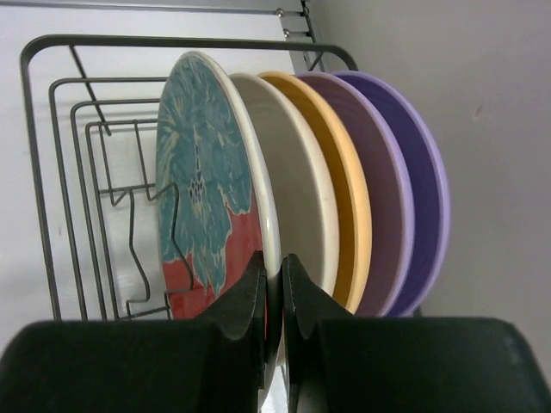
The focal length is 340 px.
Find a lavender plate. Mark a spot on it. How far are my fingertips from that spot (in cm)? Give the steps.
Where the fingertips would meet: pixel (275, 259), depth ≈ 14.9 cm
Lavender plate: pixel (381, 158), depth ≈ 18.3 cm
Forward = object depth − fingertip depth = 18.3 − 14.9 = 3.4 cm
Right of the fingertips ≈ 5.7 cm
Down from the fingertips ≈ -5.0 cm
Straight-line distance = √(forward² + right² + down²) = √(3.4² + 5.7² + (-5.0)²) = 8.3 cm
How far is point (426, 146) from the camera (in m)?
0.192
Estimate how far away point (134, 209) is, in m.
0.312
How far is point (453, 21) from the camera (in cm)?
30.5
